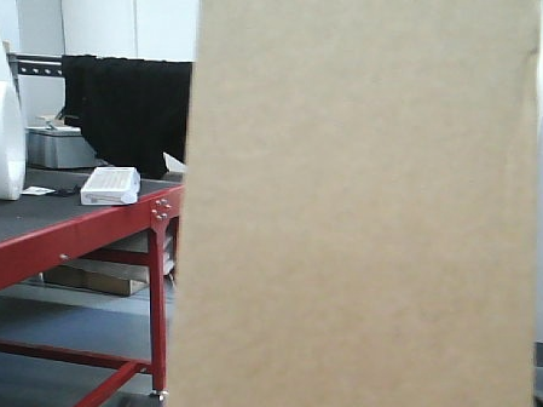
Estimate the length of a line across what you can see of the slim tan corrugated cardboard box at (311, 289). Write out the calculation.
Real size ≈ 4.7 cm
Endpoints: (176, 287), (535, 294)
Size in the image = √((535 - 176)² + (294 - 287)²) = 359 px
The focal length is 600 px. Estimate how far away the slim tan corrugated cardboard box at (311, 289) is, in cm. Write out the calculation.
Distance = focal length × real size / size in the image = 600 × 4.7 / 359 = 7.9 cm
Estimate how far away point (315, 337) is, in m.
0.078
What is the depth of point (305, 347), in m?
0.078
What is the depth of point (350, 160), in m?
0.079
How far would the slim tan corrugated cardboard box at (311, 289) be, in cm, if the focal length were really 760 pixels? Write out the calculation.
Distance = focal length × real size / size in the image = 760 × 4.7 / 359 = 9.9 cm
